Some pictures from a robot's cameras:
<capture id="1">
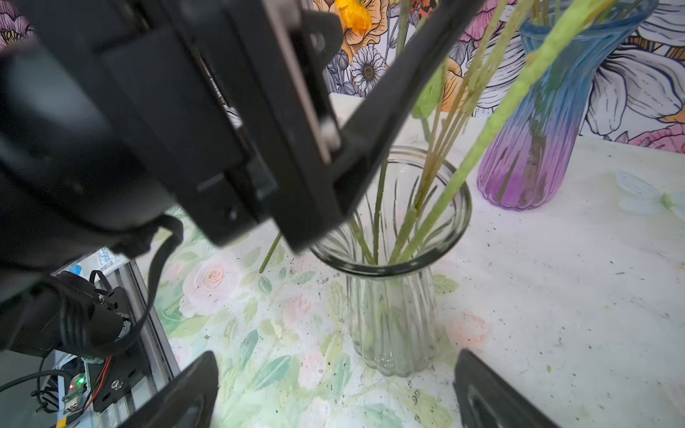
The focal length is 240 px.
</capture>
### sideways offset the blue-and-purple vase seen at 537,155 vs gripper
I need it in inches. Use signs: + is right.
+10.4

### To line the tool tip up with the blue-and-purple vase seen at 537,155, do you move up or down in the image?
up

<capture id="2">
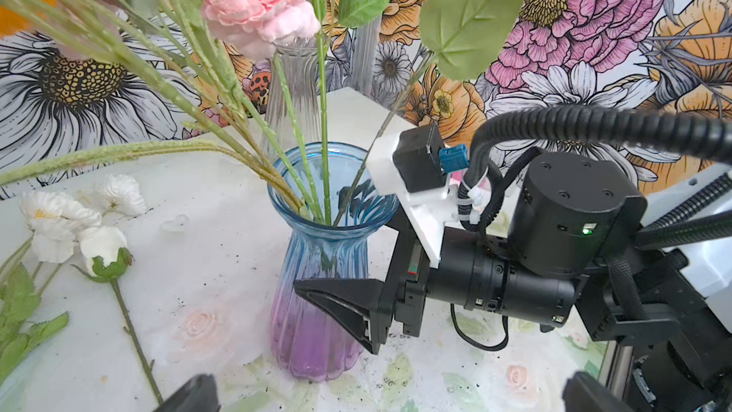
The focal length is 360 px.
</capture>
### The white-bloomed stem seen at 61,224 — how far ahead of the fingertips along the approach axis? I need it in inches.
9.8

